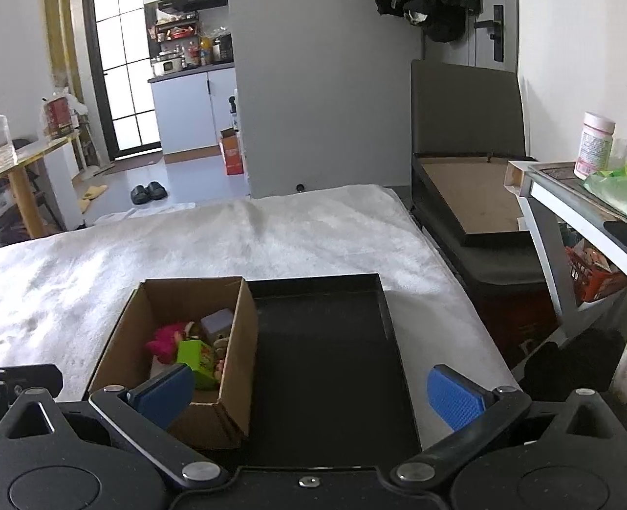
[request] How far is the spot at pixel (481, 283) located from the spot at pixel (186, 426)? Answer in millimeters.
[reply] 514 mm.
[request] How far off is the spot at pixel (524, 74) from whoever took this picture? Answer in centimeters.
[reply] 84.6 cm.
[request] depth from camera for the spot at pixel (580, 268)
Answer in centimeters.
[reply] 49.7 cm.
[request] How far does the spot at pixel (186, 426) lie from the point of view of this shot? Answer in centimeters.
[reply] 30.0 cm.
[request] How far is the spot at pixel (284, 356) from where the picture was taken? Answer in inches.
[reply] 17.7 in.
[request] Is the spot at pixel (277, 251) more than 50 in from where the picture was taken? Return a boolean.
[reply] False
